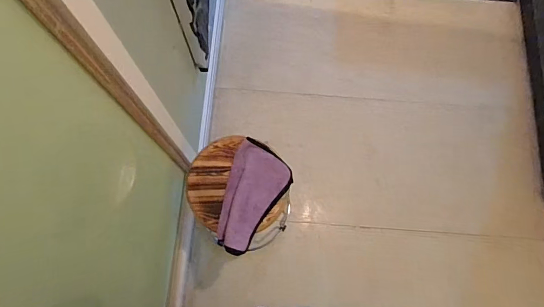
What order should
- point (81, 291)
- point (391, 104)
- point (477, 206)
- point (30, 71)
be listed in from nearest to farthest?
point (30, 71)
point (81, 291)
point (477, 206)
point (391, 104)

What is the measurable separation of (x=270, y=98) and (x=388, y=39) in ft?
1.66

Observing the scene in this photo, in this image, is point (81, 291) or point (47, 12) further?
point (81, 291)

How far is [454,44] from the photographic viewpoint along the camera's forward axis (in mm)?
1392

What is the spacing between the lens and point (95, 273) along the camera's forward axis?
2.941 ft

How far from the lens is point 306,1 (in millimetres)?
1567

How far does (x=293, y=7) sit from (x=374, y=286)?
1.13 metres

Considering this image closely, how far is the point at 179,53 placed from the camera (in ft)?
3.45

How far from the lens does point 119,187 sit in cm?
94.7

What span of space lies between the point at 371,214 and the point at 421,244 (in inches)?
7.76

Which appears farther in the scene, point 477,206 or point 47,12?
point 477,206

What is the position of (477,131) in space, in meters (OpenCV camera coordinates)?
(0.716, -0.076, 1.320)

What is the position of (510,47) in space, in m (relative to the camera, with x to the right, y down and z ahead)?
(0.898, -0.399, 1.428)

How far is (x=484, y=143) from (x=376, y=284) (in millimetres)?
617

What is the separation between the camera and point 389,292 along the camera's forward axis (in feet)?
4.40

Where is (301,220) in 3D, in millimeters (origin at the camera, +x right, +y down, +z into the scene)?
(108, 242, 1367)

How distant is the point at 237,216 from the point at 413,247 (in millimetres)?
725

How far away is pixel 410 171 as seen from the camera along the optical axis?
138.1 centimetres

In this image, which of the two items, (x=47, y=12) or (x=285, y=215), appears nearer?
(x=47, y=12)

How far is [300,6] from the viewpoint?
1.57 meters

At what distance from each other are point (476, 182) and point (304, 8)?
93.6 cm

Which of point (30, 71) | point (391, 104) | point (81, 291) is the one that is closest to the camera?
point (30, 71)

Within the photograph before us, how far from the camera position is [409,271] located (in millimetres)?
1339
